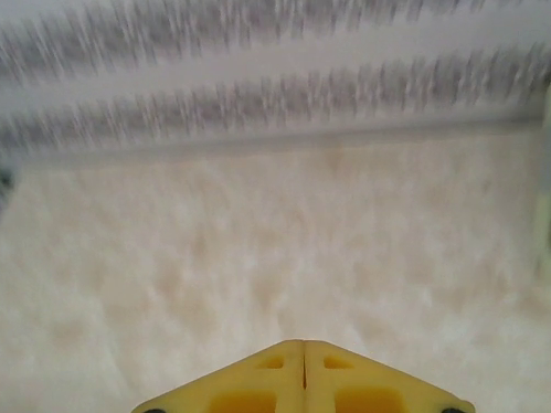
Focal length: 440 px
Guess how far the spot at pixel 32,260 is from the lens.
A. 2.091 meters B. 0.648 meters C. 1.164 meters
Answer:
B
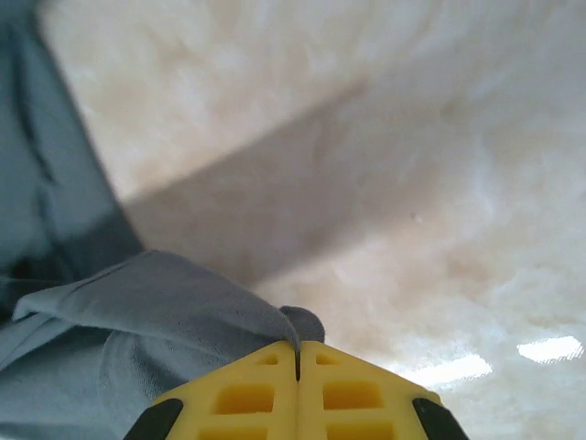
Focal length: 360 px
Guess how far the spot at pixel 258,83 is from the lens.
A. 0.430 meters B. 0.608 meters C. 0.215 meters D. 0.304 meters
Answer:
C
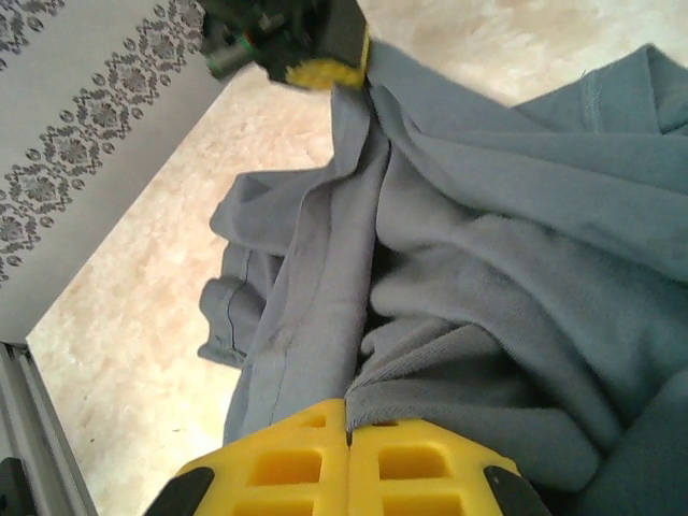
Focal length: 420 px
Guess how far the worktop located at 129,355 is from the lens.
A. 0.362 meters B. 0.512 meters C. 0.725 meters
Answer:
A
